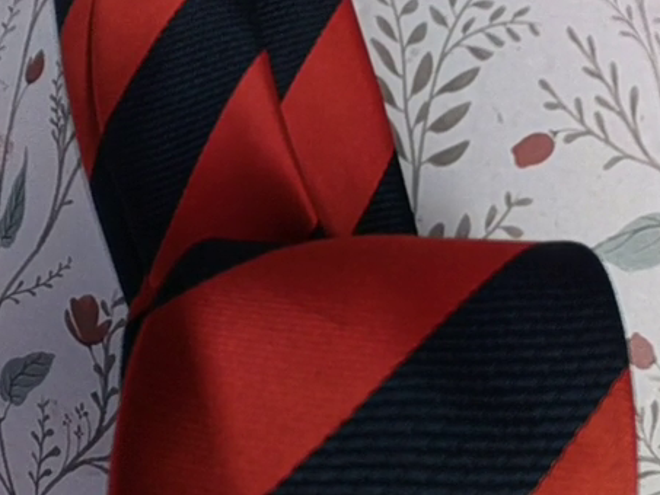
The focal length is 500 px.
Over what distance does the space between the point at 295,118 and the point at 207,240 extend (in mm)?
27

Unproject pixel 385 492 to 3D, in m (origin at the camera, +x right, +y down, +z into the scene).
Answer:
(0.005, 0.023, 0.042)

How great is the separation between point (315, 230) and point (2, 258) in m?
0.08

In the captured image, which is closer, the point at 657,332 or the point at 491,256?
the point at 491,256

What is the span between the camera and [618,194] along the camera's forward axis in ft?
0.29

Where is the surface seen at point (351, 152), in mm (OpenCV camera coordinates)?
(4, -18, 90)

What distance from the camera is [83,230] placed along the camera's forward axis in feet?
0.33

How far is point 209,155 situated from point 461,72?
2.02 inches

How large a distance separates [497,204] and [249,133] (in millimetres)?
49

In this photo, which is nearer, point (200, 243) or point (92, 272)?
point (200, 243)

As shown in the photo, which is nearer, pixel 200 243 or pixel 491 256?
pixel 491 256

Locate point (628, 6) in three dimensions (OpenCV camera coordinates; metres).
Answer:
(0.065, -0.054, 0.088)

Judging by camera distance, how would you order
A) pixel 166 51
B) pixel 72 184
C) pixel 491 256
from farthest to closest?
1. pixel 72 184
2. pixel 166 51
3. pixel 491 256

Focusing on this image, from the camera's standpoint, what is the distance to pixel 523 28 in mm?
91

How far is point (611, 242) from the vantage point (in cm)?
9.0

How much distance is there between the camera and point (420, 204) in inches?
3.71

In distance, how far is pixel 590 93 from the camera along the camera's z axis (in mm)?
90

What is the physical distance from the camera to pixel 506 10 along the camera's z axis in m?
0.09

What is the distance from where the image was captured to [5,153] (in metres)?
0.10

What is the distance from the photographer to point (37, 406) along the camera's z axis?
0.346 feet

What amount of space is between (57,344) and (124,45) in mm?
68

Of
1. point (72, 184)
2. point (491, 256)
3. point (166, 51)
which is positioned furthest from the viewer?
point (72, 184)
